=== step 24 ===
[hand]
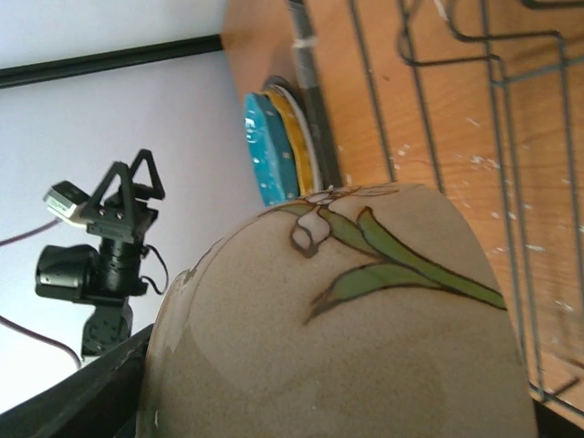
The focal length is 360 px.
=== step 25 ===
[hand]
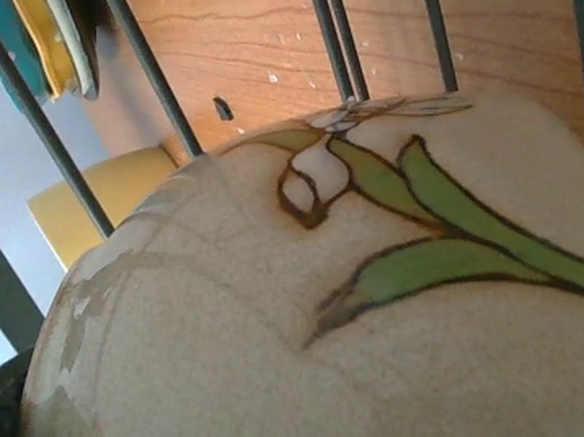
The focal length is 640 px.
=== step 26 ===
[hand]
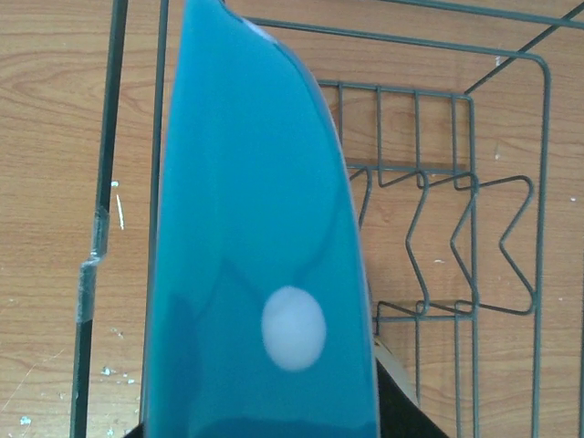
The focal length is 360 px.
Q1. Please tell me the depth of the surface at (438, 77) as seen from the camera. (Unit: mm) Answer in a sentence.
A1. The depth of the surface at (438, 77) is 278 mm.

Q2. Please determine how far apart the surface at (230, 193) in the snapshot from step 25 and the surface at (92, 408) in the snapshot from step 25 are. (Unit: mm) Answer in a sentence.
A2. Measured in 3D, the distance from the surface at (230, 193) in the snapshot from step 25 to the surface at (92, 408) in the snapshot from step 25 is 30 mm.

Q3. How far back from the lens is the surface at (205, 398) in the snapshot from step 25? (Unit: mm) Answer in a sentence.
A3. The surface at (205, 398) in the snapshot from step 25 lies at roughly 63 mm from the camera.

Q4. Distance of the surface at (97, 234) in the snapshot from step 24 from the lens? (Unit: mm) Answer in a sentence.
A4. Measured from the camera, the surface at (97, 234) in the snapshot from step 24 is 441 mm away.

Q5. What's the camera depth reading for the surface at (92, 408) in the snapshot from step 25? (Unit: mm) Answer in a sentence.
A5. The distance between the lens and the surface at (92, 408) in the snapshot from step 25 is 68 mm.

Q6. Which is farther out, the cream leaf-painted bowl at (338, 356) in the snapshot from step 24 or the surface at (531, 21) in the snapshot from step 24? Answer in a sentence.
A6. Of the pair the cream leaf-painted bowl at (338, 356) in the snapshot from step 24 and the surface at (531, 21) in the snapshot from step 24, the one farther out is the surface at (531, 21) in the snapshot from step 24.

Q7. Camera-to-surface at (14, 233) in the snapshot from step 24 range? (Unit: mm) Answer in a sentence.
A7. Measured from the camera, the surface at (14, 233) in the snapshot from step 24 is 747 mm away.

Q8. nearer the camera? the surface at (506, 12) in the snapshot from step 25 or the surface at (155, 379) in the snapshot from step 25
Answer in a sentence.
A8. Between the surface at (506, 12) in the snapshot from step 25 and the surface at (155, 379) in the snapshot from step 25, the lens is nearest to the surface at (155, 379) in the snapshot from step 25.

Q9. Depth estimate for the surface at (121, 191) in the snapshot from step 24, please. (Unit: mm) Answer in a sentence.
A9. The range from the camera to the surface at (121, 191) in the snapshot from step 24 is 437 mm.

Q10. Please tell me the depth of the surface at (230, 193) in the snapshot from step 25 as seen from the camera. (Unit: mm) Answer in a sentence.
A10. The range from the camera to the surface at (230, 193) in the snapshot from step 25 is 81 mm.

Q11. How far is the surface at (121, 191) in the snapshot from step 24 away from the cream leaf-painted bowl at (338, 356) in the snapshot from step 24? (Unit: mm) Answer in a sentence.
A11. The 3D distance between the surface at (121, 191) in the snapshot from step 24 and the cream leaf-painted bowl at (338, 356) in the snapshot from step 24 comes to 439 mm.

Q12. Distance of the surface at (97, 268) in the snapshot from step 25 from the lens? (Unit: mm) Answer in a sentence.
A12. The z-distance from the camera to the surface at (97, 268) in the snapshot from step 25 is 82 mm.

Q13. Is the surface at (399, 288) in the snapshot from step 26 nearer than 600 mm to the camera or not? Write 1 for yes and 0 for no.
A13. 1

